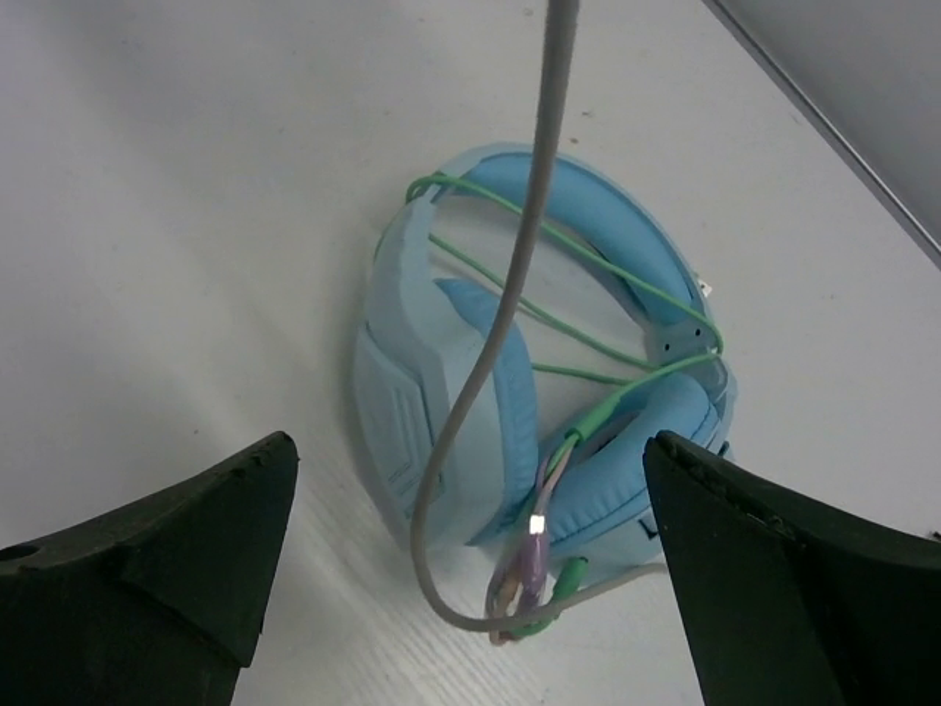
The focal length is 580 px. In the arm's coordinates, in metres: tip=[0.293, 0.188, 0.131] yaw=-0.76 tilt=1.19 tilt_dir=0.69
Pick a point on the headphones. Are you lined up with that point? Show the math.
Headphones: at (422, 330)
Going straight down, the gripper lands at: (408, 486)
Gap right in the picture: about 0.000 m
Gap up in the picture: about 0.057 m
Picture right, in the arm's axes = (cos(yaw), sin(yaw)) = (cos(-0.76), sin(-0.76)) = (0.725, -0.689)
Picture up, in the arm's axes = (-sin(yaw), cos(yaw)) = (0.689, 0.725)
Move = gap right * picture right + gap up * picture up = 0.000 * (0.725, -0.689) + 0.057 * (0.689, 0.725) = (0.039, 0.041) m
Goal = tip + move = (0.293, 0.188) + (0.039, 0.041) = (0.332, 0.229) m
Distance to move = sqrt(0.039^2 + 0.041^2) = 0.057 m
Lined up (within 0.02 m)? 0.057 >= 0.02, so no
